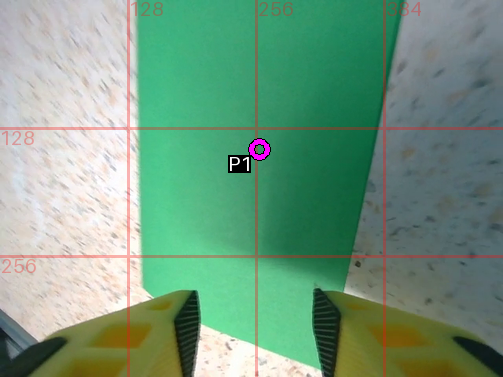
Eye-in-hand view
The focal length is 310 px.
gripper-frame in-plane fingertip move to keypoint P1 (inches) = right: 0.0, up: 1.5
